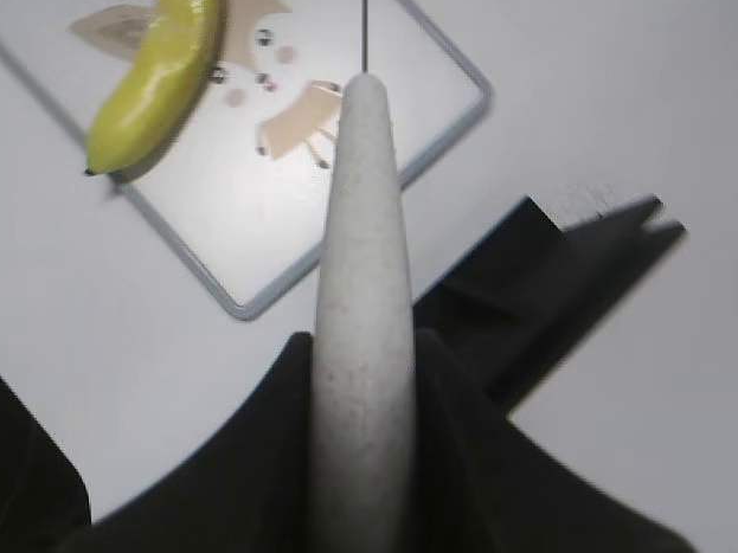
Question: Is the point at x=108, y=184 further back in the scene than the point at x=228, y=484? True or false?
Answer: true

Question: Estimate the distance from the camera to the point at x=357, y=39.
Answer: 14.3 in

Question: Estimate the camera's range to the point at x=209, y=362.
Answer: 13.9 in

Question: From where this photo was taken, how far away is the point at x=52, y=29?
Answer: 14.0 in

Question: Depth of the point at x=42, y=489 from the viewer?
Answer: 13.7 in

Question: How much distance lies between the point at x=209, y=362 and the point at x=52, y=29, point to point?
Answer: 9.0 in

Question: What's the distance to the point at x=639, y=358 from the camera position?
Answer: 14.4 in

